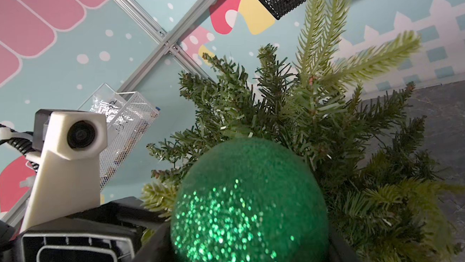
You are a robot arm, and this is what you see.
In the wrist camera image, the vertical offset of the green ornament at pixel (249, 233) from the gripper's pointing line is 25 mm up.
